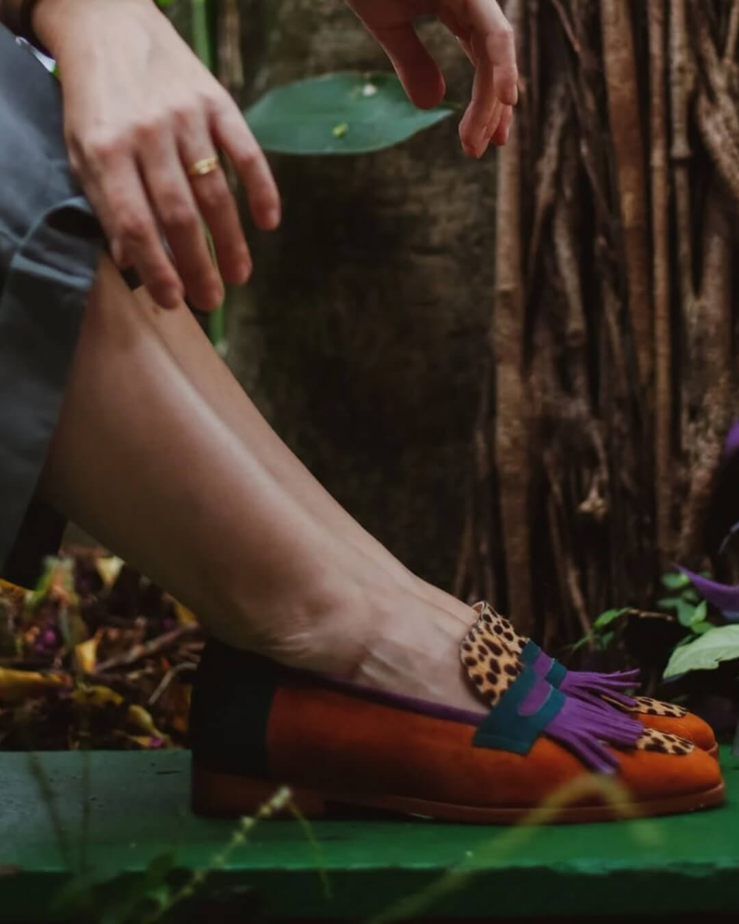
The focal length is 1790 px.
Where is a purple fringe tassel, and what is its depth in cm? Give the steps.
Location: (593, 733)
Edge pixels: (551, 722), (635, 744)
Apparent size = sqrt((635 - 551)^2 + (744 - 722)^2) = 87 px
Real size ≈ 4.2 cm
Distance from the camera = focal length * real size / apparent size = 1790 * 4.2 / 87 = 86.4 cm
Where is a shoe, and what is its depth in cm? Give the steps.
Location: (427, 747)
Edge pixels: (190, 728), (718, 768)
Apparent size = sqrt((718 - 190)^2 + (768 - 728)^2) = 530 px
Real size ≈ 25.6 cm
Distance from the camera = focal length * real size / apparent size = 1790 * 25.6 / 530 = 86.5 cm
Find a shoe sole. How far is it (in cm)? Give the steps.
Location: (321, 803)
Edge pixels: (195, 796), (720, 803)
Apparent size = sqrt((720 - 195)^2 + (803 - 796)^2) = 525 px
Real size ≈ 25.5 cm
Distance from the camera = focal length * real size / apparent size = 1790 * 25.5 / 525 = 86.9 cm
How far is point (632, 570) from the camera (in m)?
1.300
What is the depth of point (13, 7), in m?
0.886
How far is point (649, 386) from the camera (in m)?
1.312
